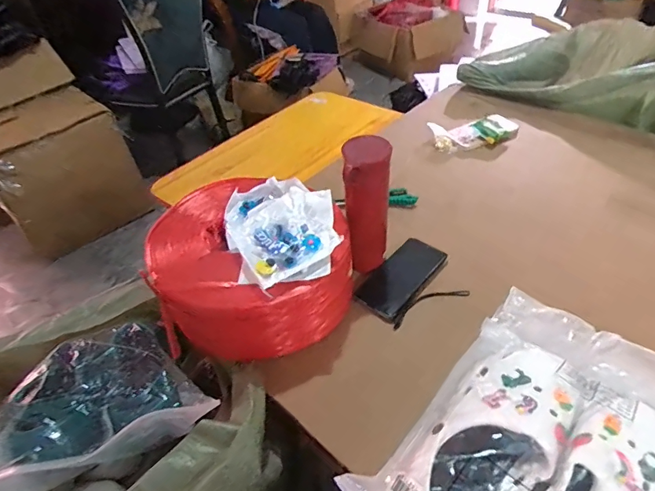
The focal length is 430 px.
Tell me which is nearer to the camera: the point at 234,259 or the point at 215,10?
the point at 234,259

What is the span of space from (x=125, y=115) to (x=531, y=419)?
1.96m

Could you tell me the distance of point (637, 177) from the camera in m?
0.89

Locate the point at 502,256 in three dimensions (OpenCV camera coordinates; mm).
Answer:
(310, 20, 769)

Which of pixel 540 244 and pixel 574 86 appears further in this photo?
pixel 574 86

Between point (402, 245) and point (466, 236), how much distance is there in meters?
0.14

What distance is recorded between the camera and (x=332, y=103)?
115.0cm

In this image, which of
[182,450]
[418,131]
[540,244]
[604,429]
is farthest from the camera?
[418,131]

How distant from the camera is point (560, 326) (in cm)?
55.3

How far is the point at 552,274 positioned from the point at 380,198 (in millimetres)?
344

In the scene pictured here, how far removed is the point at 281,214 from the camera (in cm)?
58.1

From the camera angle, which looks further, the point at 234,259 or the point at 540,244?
the point at 540,244

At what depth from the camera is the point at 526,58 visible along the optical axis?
45.13 inches

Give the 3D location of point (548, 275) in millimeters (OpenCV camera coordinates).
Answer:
(374, 50, 735)

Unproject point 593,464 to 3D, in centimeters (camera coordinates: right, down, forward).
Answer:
(23.7, 19.5, 38.8)

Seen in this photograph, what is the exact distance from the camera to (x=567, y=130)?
3.388 feet

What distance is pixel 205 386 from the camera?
675 millimetres

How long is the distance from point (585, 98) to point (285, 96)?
135.6 cm

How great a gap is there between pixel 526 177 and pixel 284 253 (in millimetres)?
578

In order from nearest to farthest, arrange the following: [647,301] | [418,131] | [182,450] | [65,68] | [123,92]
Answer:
[182,450] → [647,301] → [418,131] → [65,68] → [123,92]

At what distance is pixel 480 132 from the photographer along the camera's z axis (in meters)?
0.96

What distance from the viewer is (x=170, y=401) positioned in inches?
22.10

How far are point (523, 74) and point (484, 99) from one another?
4.95 inches
